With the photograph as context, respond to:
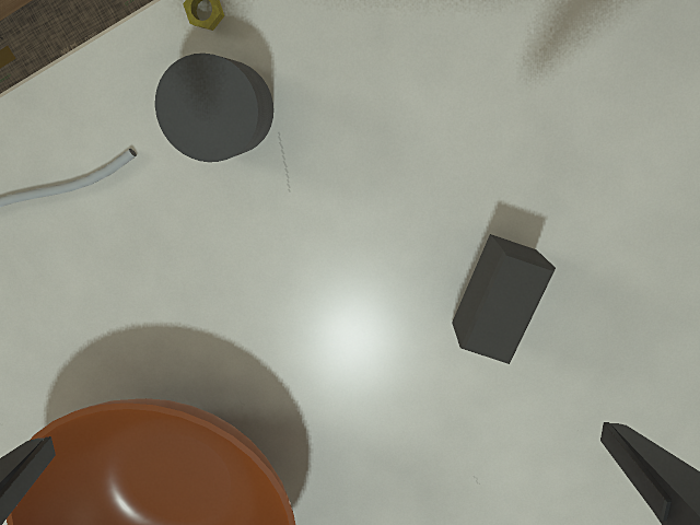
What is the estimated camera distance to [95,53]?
0.700ft

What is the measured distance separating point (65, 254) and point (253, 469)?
0.140 metres

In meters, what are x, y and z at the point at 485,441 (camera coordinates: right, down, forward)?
(0.068, 0.090, 0.259)

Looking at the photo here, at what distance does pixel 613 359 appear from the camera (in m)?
0.242

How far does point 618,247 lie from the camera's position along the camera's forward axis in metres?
0.226

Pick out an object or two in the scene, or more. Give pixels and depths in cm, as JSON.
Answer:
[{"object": "block", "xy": [501, 299], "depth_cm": 20.6}, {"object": "cylinder", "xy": [213, 107], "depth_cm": 18.9}, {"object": "nut", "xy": [206, 23], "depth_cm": 20.1}, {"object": "bowl", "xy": [152, 470], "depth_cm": 27.1}]

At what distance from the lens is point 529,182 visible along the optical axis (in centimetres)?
22.0

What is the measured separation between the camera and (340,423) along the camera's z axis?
261 millimetres

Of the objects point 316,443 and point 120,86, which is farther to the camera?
point 316,443

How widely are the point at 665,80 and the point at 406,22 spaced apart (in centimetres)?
10.6

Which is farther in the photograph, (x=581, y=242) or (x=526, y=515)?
(x=526, y=515)

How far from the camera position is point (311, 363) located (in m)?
0.251

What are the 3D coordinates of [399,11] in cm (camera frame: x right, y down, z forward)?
(2.0, -9.9, 20.3)

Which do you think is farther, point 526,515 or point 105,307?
point 526,515

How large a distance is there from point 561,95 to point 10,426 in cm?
31.4

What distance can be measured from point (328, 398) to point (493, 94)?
0.526 feet

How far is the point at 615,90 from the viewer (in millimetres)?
207

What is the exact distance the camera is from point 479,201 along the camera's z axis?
0.732 feet
